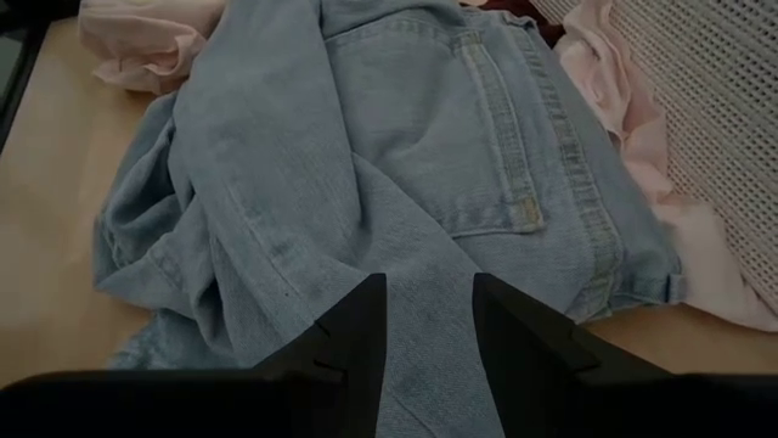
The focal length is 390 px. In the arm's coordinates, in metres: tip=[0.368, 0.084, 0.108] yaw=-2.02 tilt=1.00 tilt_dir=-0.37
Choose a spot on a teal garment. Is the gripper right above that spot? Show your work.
Teal garment: at (377, 140)
Spot straight below the gripper: (435, 350)
Error right in the image ~ -0.023 m
Error up in the image ~ 0.111 m
Image right, in the arm's axes = (cos(yaw), sin(yaw)) = (cos(-2.02), sin(-2.02)) = (-0.434, -0.901)
Image up, in the arm's axes = (-sin(yaw), cos(yaw)) = (0.901, -0.434)
Move = error right * image right + error up * image up = -0.023 * (-0.434, -0.901) + 0.111 * (0.901, -0.434) = (0.110, -0.027) m
Goal = tip + move = (0.368, 0.084) + (0.110, -0.027) = (0.478, 0.057) m
Length of the move = sqrt(0.110**2 + (-0.027)**2) = 0.113 m
Lined up (within 0.02 m)? 0.113 >= 0.02, so no
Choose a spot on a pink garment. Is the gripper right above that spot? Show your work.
Pink garment: at (596, 59)
Spot straight below the gripper: (435, 350)
Error right in the image ~ 0.108 m
Error up in the image ~ 0.168 m
Image right, in the arm's axes = (cos(yaw), sin(yaw)) = (cos(-2.02), sin(-2.02)) = (-0.434, -0.901)
Image up, in the arm's axes = (-sin(yaw), cos(yaw)) = (0.901, -0.434)
Move = error right * image right + error up * image up = 0.108 * (-0.434, -0.901) + 0.168 * (0.901, -0.434) = (0.104, -0.170) m
Goal = tip + move = (0.368, 0.084) + (0.104, -0.170) = (0.472, -0.086) m
Length of the move = sqrt(0.104**2 + (-0.170)**2) = 0.199 m
Lined up (within 0.02 m)? 0.199 >= 0.02, so no
